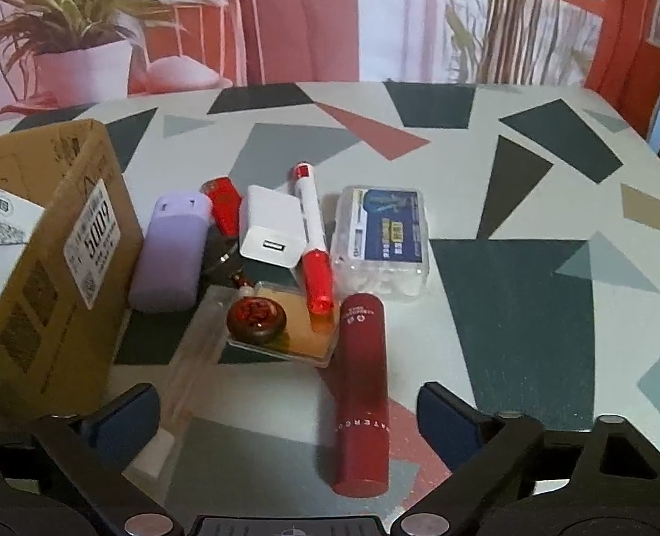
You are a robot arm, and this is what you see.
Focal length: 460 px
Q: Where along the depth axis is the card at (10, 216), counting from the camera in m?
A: 0.259 m
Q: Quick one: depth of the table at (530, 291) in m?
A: 0.276 m
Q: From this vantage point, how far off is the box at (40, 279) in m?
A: 0.164 m
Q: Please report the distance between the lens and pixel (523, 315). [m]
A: 0.263 m
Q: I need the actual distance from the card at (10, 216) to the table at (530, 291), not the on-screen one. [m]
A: 0.340 m
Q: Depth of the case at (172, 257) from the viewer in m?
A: 0.275 m
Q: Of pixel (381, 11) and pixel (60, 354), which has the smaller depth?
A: pixel (60, 354)
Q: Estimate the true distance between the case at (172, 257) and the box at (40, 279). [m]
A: 0.113 m
